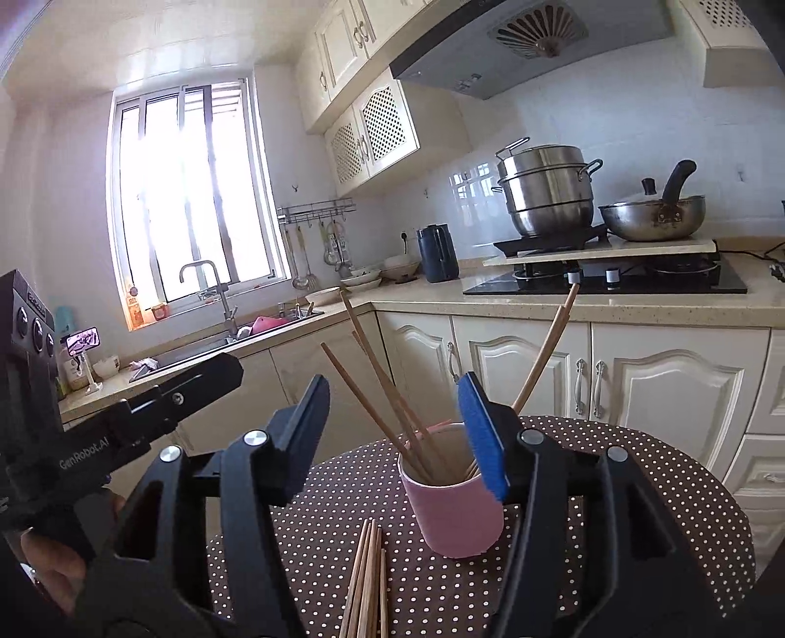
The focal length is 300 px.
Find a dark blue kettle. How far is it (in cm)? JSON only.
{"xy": [437, 251], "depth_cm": 118.7}
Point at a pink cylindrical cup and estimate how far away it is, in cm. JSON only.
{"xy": [459, 519], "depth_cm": 18.5}
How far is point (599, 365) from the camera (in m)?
0.50
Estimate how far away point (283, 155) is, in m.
1.50
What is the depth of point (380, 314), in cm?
115.5
